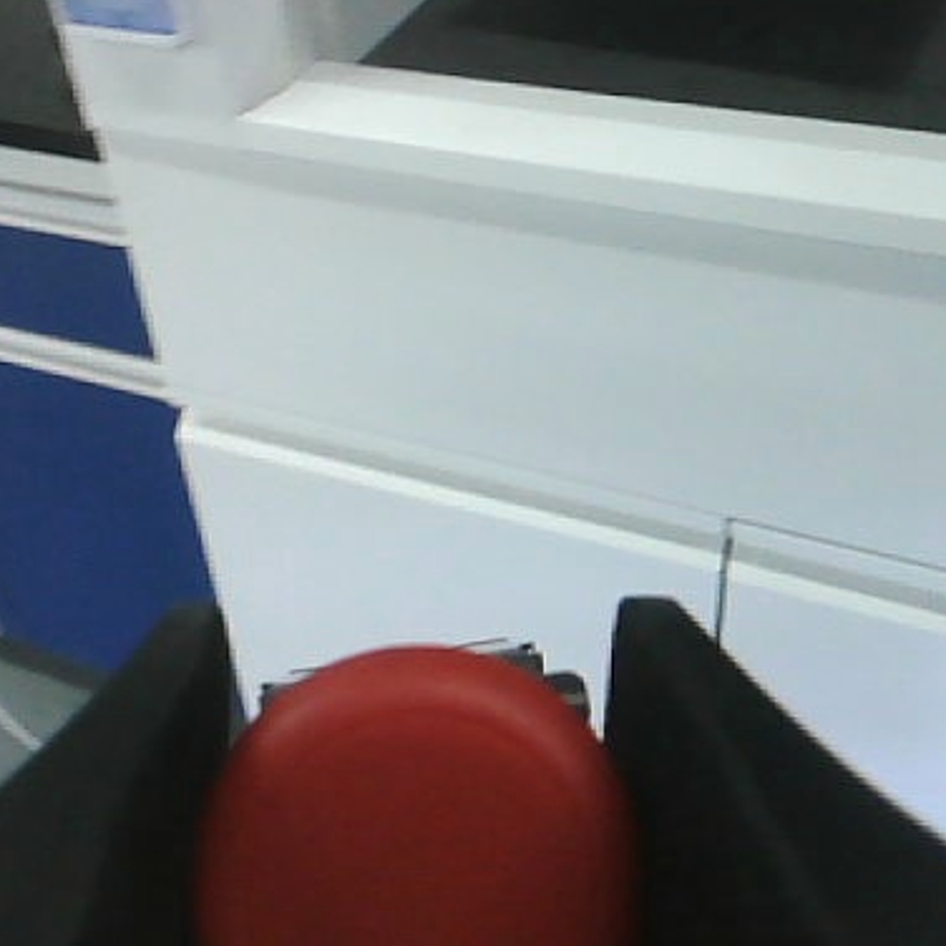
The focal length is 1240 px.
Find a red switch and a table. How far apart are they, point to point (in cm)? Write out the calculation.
Red switch: at (411, 844), depth: about 9.1 cm
Table: at (733, 164), depth: about 56.3 cm
Difference in the image plane: about 19.0 cm
Depth difference = 56.3 - 9.1 = 47.2 cm
Distance = sqrt(difference in the image plane^2 + depth difference^2) = sqrt(19.0^2 + 47.2^2) = 50.9 cm
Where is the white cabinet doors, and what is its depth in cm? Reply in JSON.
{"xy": [481, 554], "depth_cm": 78.8}
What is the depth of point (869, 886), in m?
0.07
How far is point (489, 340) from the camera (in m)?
0.68
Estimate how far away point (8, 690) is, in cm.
146.5
